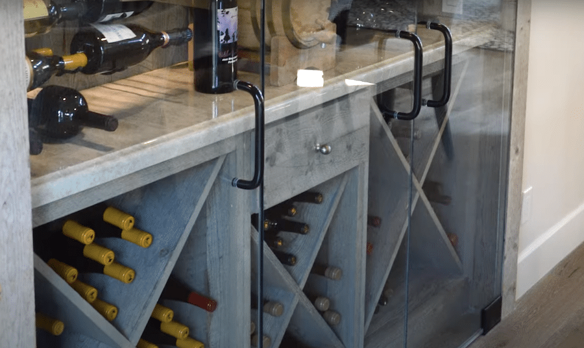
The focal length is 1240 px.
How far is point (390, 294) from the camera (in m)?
3.616
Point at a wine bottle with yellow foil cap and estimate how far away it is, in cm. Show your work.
Position in the image: (122, 234)
Edge pixels: (91, 226), (152, 240)
Span in the image = √((152 - 91)² + (240 - 226)²) = 63 px
Physical span ≈ 13.6 cm
Depth = focal length × physical span / span in the image = 1240 × 13.6 / 63 = 267.7 cm
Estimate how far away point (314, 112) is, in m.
3.077
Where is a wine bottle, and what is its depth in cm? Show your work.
Position in the image: (121, 45)
Edge pixels: (71, 51), (191, 36)
Span in the image = √((191 - 71)² + (51 - 36)²) = 121 px
Physical span ≈ 25.8 cm
Depth = focal length × physical span / span in the image = 1240 × 25.8 / 121 = 264.4 cm
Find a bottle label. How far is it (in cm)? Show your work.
Position in the image: (228, 34)
Edge pixels: (226, 8), (228, 63)
Span in the image = √((228 - 226)² + (63 - 8)²) = 55 px
Physical span ≈ 12.7 cm
Depth = focal length × physical span / span in the image = 1240 × 12.7 / 55 = 286.3 cm
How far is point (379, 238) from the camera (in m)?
3.464
